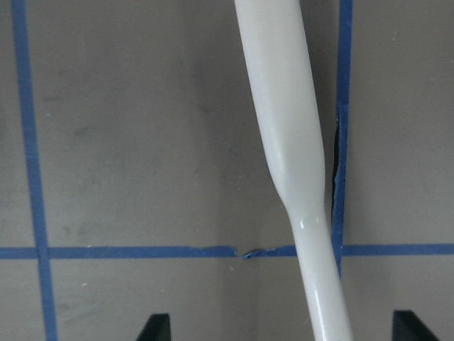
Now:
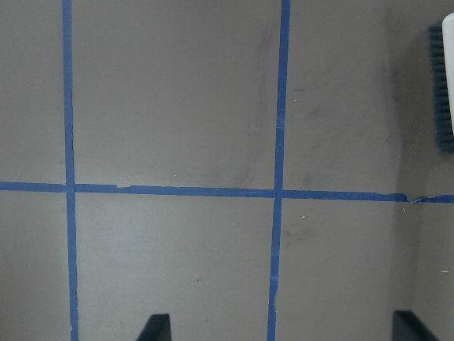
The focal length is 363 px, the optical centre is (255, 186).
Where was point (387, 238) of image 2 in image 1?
[211, 308]
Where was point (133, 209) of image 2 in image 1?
out of view
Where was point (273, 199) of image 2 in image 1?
[36, 260]
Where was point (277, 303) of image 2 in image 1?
out of view
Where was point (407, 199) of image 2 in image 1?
[235, 254]
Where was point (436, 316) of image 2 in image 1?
out of view
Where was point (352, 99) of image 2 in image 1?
[137, 111]
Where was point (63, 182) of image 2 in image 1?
out of view
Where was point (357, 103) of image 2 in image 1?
[146, 117]
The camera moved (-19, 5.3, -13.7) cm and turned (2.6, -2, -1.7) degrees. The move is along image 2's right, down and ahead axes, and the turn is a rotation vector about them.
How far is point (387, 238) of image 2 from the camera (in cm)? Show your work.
Same point in image 1: (211, 308)
Lens distortion: small
Corrected for the turn = (211, 308) rotated by (-2.6, 2, 1.7) degrees = (219, 325)
Disparity in x = 219 − 387 = -168 px
Pixels from centre = 219 − 255 = -36 px
Depth = (focal length × move right − pixels from centre × move ahead) ÷ disparity = (363 × (-19) − (-36) × (-13.7)) ÷ (-168) = (-6897 − 493.2) ÷ (-168) = -7390.2 ÷ (-168) = 44.0 cm
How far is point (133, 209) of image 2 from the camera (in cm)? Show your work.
Same point in image 1: out of view, so can't triangulate
Depth by eye ≈ 43.2 cm
